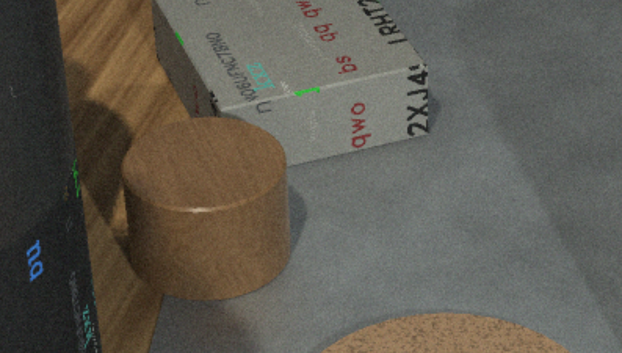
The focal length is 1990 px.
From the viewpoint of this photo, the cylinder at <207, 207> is 614mm away.
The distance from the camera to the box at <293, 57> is 695mm.
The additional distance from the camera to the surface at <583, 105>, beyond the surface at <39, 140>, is 314mm.
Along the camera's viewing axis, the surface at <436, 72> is 740mm out.
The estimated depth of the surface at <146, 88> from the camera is 739mm.
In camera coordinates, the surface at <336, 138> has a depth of 693mm.
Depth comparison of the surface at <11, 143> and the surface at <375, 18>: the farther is the surface at <375, 18>.
